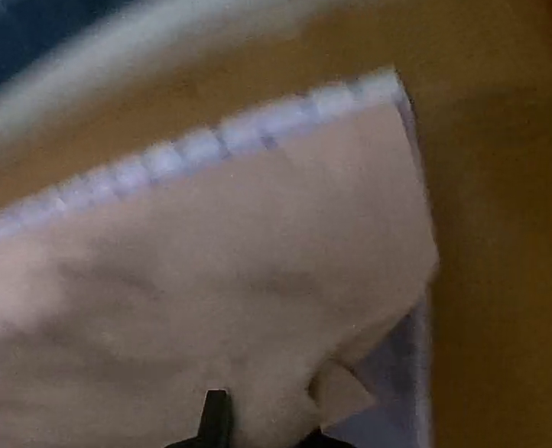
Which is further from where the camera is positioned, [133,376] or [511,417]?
[133,376]

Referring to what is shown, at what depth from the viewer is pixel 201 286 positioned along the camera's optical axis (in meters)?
0.297

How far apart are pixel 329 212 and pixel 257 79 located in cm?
13.6

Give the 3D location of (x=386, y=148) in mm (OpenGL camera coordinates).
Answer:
(68, 47, -282)

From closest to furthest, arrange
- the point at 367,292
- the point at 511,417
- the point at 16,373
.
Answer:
the point at 511,417, the point at 367,292, the point at 16,373

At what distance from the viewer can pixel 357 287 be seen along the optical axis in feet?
0.783

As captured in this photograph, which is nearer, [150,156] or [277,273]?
[277,273]

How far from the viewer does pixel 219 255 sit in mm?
307

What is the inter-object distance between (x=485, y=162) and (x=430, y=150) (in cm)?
4.0

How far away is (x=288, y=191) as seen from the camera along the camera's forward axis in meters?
0.310

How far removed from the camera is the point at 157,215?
1.225 feet

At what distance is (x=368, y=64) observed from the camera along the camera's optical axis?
325mm

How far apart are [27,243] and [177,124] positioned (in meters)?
0.227

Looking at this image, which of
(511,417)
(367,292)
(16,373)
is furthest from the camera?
(16,373)

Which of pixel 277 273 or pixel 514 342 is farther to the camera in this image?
pixel 277 273

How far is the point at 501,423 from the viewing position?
0.176 meters

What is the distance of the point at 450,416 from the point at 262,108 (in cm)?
26.9

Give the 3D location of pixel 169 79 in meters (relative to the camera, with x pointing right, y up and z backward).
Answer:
(-0.085, 0.121, -0.368)

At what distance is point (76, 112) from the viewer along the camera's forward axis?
434mm

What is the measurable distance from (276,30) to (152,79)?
0.117m

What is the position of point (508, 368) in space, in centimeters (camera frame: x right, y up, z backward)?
(10.8, -6.3, -19.1)

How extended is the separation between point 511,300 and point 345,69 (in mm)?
202

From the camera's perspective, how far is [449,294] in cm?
22.9
